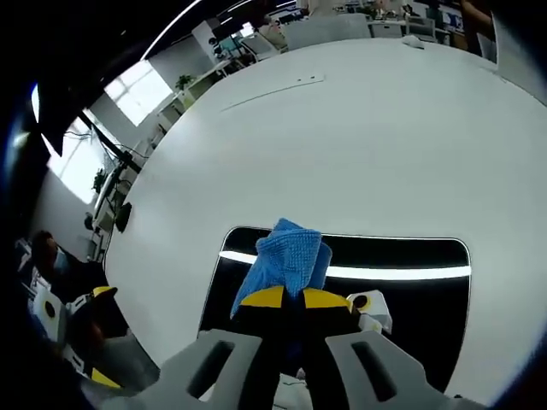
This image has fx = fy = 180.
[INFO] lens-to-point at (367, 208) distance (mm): 146
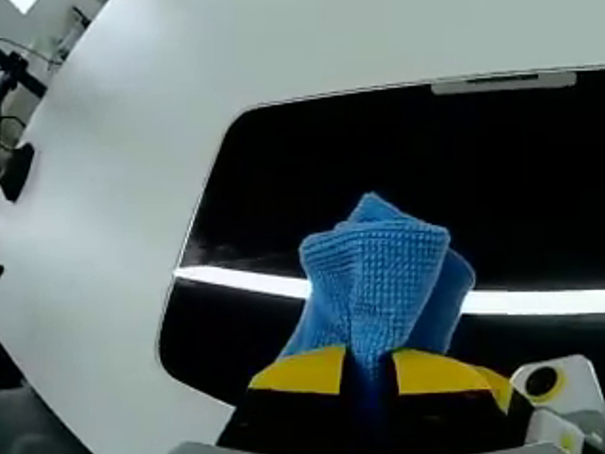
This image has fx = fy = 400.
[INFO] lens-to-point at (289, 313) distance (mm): 167
